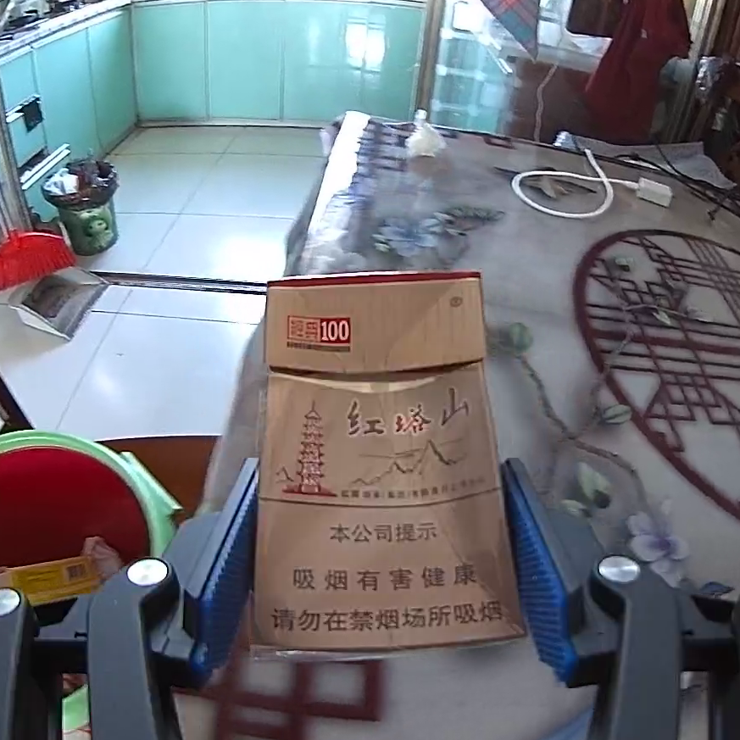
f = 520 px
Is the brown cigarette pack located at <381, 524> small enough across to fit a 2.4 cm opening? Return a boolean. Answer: false
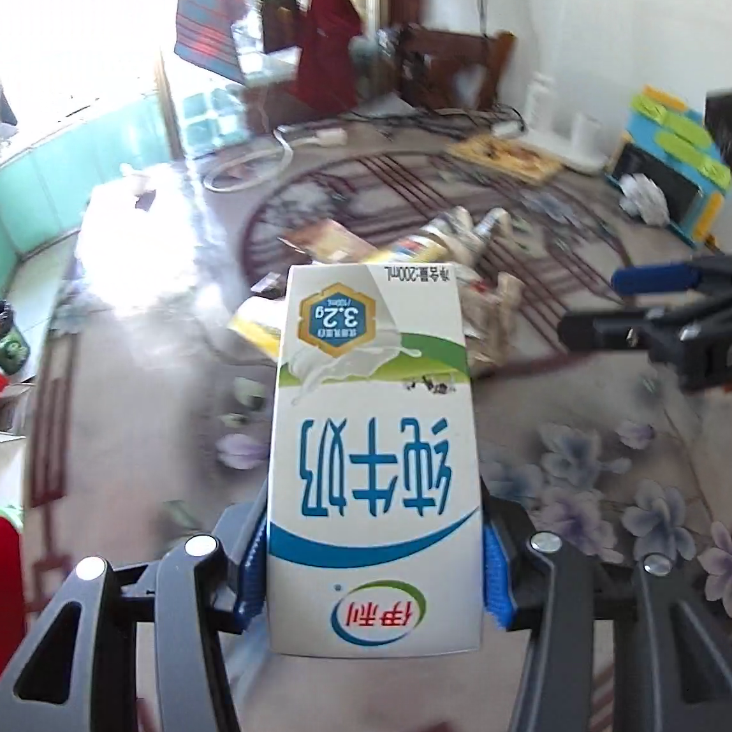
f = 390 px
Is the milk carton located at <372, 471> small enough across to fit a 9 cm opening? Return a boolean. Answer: true
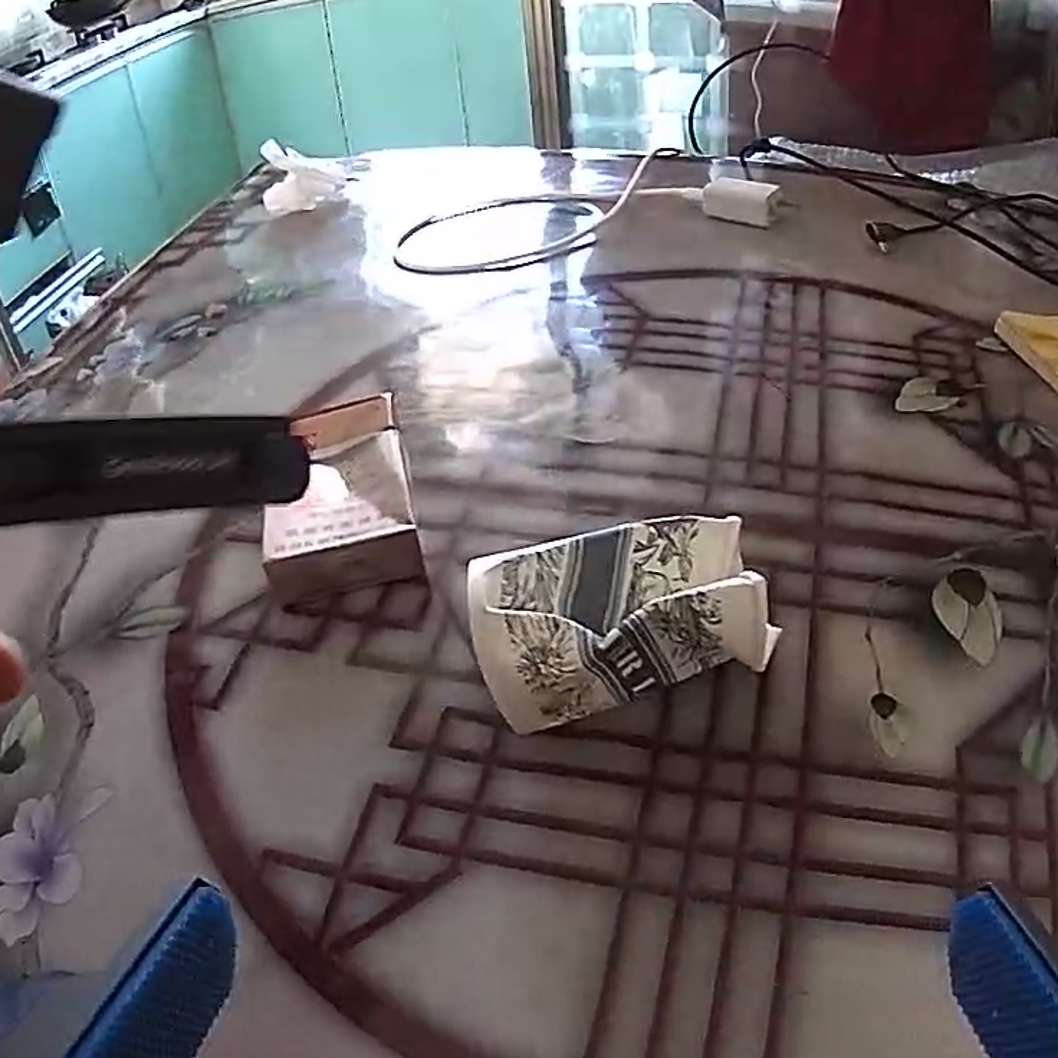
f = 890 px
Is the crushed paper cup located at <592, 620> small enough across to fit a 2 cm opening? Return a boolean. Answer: false
